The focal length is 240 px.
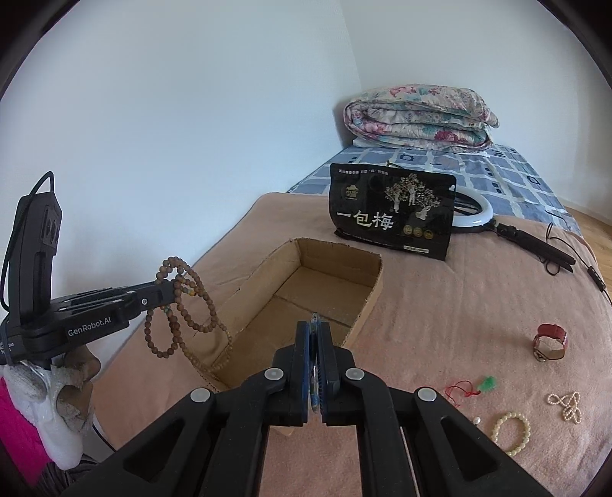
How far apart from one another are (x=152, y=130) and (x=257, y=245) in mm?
363

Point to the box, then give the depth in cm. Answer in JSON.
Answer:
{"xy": [337, 256], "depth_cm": 37.1}

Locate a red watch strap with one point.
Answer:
[551, 340]

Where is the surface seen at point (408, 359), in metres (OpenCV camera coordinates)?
(0.126, 0.117, 0.258)

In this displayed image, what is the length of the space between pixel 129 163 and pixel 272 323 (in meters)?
0.420

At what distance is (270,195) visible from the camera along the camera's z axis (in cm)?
68.2

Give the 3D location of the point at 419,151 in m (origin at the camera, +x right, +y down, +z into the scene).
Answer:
(0.510, -0.520, 0.898)

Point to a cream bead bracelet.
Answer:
[511,432]

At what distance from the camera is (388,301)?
33.6 centimetres

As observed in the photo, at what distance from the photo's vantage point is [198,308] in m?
0.405

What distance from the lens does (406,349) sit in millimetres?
270

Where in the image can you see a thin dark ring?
(315, 316)

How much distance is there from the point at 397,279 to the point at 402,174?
6.85 inches

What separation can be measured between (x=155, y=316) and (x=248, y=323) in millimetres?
237

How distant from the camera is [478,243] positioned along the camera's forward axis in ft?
1.239

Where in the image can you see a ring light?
(474, 213)

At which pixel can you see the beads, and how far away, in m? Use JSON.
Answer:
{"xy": [174, 323], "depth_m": 0.179}

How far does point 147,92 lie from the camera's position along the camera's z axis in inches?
12.00

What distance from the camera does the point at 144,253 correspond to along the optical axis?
41.6cm

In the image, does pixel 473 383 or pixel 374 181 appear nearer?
pixel 473 383

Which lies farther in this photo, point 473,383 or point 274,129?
point 274,129

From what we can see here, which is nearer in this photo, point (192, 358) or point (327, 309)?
point (192, 358)

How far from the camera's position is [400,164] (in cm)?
78.9
